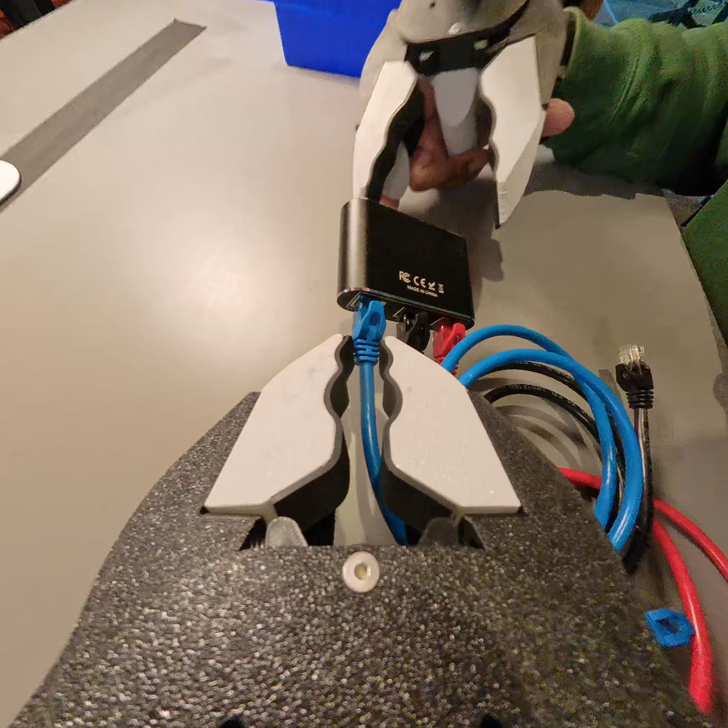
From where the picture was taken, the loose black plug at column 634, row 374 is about 7.1 inches away.
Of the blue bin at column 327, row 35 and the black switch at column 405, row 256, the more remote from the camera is the blue bin.
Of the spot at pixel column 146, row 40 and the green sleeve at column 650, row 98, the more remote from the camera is the spot at pixel column 146, row 40.
